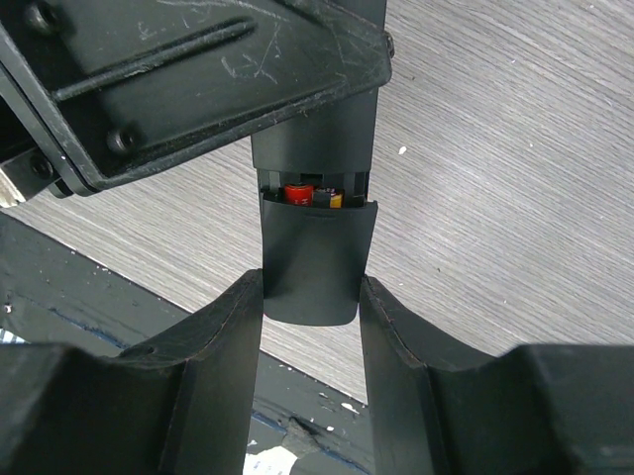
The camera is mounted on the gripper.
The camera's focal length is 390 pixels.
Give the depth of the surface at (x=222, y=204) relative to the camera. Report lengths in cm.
about 28.2 cm
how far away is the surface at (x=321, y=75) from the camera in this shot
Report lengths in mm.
about 99 mm
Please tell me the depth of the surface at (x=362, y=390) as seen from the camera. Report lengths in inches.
about 12.4 in
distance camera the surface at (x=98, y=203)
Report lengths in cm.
about 29.3 cm
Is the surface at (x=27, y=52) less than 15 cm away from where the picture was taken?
yes
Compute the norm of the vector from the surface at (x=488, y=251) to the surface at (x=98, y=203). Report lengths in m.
about 0.290 m
